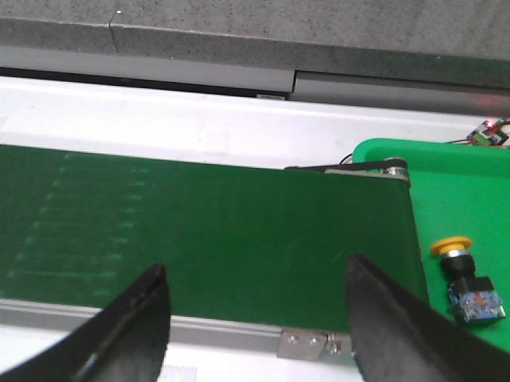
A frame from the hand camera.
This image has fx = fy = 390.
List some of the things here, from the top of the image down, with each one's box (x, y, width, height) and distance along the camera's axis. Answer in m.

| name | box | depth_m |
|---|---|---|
| small electronic component | [466, 119, 44, 27] | 0.479 |
| green plastic tray | [354, 138, 156, 213] | 0.440 |
| dark green conveyor belt | [0, 146, 426, 185] | 0.318 |
| small electronic component | [431, 236, 74, 89] | 0.334 |

